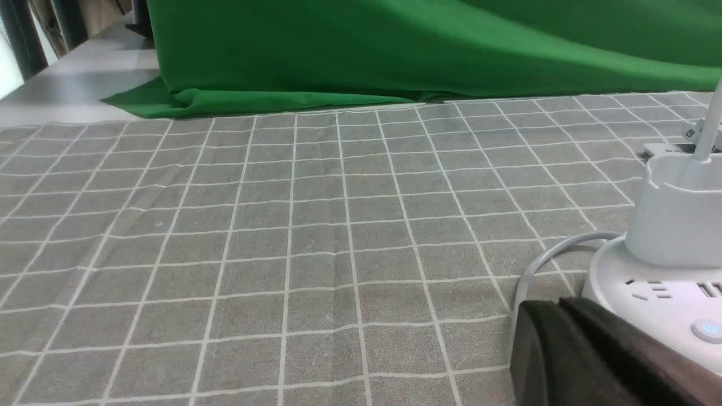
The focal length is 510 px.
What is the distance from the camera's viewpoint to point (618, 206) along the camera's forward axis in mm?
434

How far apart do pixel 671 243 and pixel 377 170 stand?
274mm

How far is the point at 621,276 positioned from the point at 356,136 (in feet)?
1.119

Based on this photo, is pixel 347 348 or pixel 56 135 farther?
pixel 56 135

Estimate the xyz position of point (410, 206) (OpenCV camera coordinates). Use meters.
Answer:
(0.042, -0.003, 0.457)

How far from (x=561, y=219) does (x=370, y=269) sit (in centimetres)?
16.8

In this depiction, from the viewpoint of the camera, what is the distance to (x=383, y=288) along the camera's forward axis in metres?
0.365

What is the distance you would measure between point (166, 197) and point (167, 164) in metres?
0.073

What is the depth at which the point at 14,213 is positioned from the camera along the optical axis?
483 mm

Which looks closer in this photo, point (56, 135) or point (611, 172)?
point (611, 172)

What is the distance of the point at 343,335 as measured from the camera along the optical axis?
1.083 ft

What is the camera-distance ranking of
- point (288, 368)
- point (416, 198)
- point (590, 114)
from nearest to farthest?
point (288, 368), point (416, 198), point (590, 114)

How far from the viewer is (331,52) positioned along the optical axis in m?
0.637

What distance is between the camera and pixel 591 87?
2.137ft

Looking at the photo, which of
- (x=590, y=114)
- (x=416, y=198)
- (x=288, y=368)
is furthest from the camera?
(x=590, y=114)

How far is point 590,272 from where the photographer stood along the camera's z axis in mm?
334

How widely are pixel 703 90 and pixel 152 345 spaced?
27.46 inches

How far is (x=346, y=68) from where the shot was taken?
65.1 cm

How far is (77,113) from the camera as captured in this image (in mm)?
695

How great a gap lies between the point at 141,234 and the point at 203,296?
0.113 m

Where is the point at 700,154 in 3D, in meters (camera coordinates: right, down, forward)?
(0.211, -0.034, 0.320)

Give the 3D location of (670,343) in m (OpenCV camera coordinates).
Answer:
(0.166, 0.073, 0.276)

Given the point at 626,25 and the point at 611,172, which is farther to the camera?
the point at 626,25
